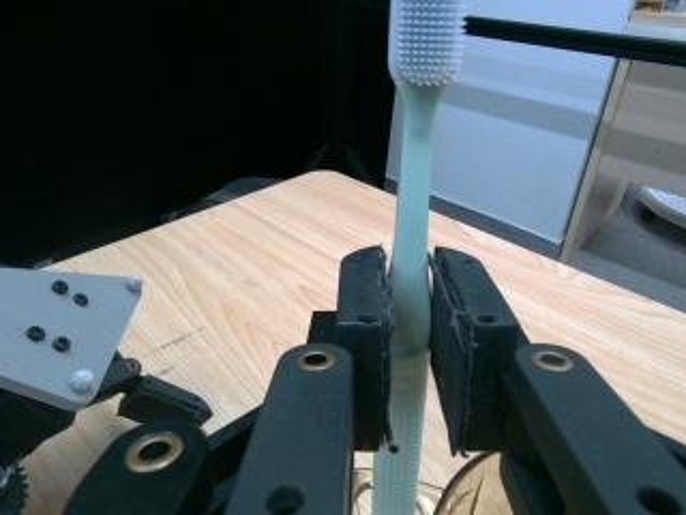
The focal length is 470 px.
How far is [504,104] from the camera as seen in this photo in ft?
4.810

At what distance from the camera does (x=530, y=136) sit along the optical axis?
145.4 centimetres

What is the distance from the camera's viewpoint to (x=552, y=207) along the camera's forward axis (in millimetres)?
1499

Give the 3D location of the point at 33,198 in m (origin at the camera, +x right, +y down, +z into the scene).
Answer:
(-0.842, -0.160, 1.308)

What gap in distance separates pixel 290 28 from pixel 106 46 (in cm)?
61.0

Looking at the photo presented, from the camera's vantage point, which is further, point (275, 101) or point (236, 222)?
point (275, 101)

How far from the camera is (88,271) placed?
38.5cm

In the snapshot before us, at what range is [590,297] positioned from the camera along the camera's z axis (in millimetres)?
366

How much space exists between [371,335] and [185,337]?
269 mm

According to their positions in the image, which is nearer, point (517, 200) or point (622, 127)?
point (622, 127)

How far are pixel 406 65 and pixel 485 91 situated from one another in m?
1.561

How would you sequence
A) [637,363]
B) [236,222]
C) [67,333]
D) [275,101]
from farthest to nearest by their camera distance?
[275,101], [236,222], [637,363], [67,333]

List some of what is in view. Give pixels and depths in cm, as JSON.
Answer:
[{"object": "toothbrush", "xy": [414, 162], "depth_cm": 9.5}]

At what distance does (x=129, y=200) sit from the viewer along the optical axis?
152.3cm

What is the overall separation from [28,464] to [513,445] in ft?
0.847

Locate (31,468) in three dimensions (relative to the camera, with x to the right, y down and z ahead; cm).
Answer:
(-15.4, 10.5, 23.7)

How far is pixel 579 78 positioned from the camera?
129.2 centimetres

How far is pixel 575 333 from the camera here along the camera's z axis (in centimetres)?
32.7
